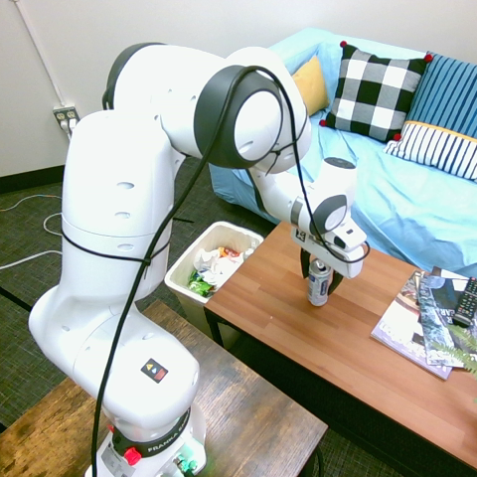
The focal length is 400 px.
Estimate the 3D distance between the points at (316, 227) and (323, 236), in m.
0.119
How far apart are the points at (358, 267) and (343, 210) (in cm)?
16.4
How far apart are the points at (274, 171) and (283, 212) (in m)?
0.191
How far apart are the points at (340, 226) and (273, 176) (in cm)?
19.1
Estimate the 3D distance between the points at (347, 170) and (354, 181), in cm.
3.6
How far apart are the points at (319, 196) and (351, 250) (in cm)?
17.2
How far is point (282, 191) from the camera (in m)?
0.782
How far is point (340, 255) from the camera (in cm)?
89.2
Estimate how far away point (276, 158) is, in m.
0.564
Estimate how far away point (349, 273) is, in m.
0.885
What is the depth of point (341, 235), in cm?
85.2
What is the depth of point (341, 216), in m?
0.793
